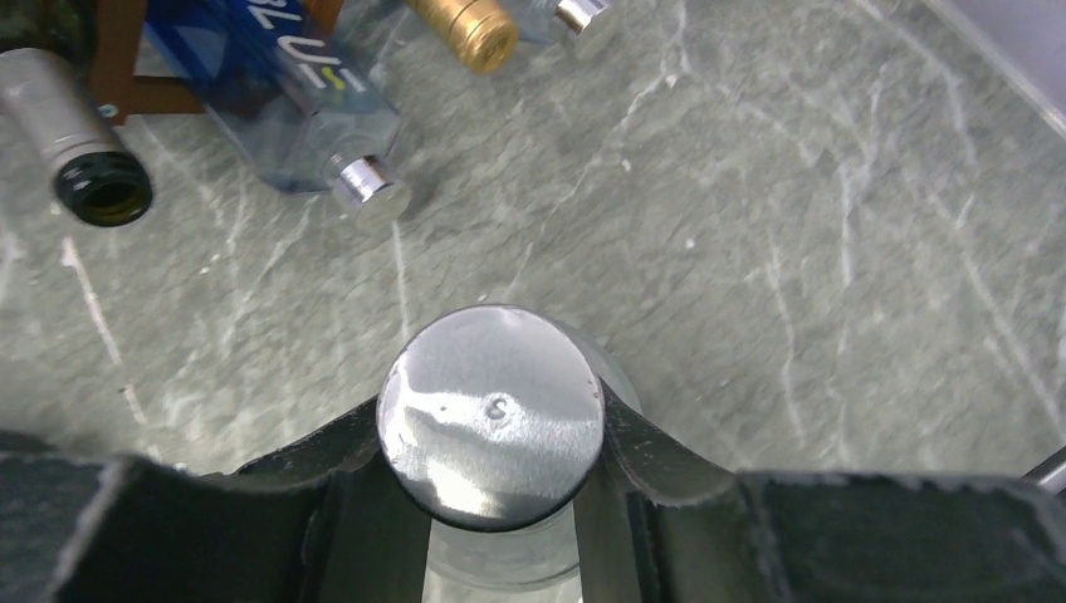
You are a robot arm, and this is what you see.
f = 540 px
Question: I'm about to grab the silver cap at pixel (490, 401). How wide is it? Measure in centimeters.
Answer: 3.1 centimeters

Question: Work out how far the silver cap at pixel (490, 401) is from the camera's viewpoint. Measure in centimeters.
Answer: 7.6 centimeters

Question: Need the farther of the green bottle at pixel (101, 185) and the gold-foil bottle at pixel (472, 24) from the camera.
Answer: the gold-foil bottle

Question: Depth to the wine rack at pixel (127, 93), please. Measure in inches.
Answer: 11.1 inches

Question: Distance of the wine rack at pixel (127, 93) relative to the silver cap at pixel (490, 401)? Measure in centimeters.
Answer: 31.6 centimeters

